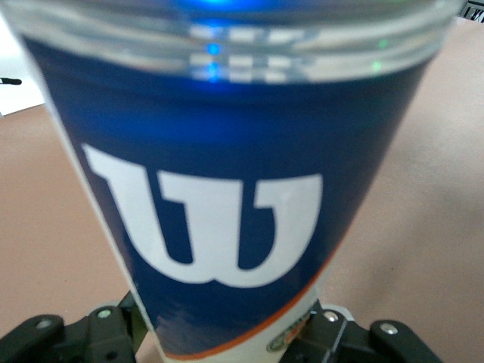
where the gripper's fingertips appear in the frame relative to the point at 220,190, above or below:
below
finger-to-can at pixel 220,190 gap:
12.8 centimeters
